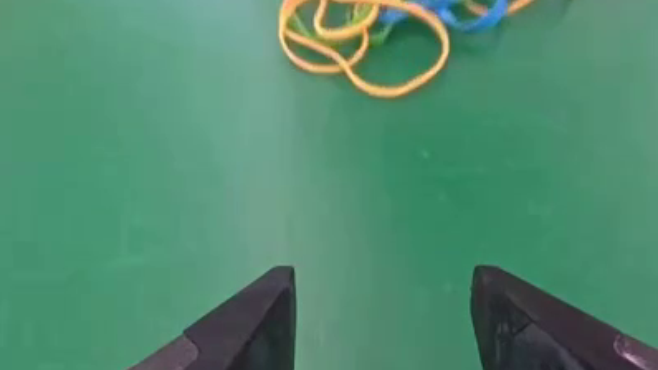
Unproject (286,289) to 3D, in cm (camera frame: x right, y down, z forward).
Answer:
(-0.7, 1.8, 9.3)

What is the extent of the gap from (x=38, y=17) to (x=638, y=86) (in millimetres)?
289

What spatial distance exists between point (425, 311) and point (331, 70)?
0.378ft

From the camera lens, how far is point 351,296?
6.72 inches

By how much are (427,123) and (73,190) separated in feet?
0.46

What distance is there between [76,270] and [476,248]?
13.8cm

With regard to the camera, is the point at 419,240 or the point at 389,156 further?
the point at 389,156

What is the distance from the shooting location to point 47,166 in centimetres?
21.9

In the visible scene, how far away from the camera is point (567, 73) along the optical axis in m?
0.22

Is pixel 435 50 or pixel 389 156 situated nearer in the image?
pixel 389 156

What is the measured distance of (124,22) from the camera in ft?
0.89

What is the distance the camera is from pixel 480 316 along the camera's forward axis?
99mm

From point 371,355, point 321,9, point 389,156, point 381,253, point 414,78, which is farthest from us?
point 321,9

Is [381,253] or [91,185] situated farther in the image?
[91,185]

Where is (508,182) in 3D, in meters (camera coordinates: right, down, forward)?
(0.064, -0.001, 0.191)

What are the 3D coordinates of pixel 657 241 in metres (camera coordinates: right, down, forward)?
(0.106, 0.018, 0.171)

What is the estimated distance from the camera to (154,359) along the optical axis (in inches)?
2.64

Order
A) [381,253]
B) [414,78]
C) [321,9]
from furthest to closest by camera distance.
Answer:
[321,9]
[414,78]
[381,253]

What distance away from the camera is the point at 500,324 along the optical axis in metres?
0.09

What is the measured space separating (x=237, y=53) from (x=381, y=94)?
0.238 ft

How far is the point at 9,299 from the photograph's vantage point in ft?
0.60

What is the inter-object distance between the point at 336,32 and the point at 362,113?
43 millimetres

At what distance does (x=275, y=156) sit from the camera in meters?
0.21
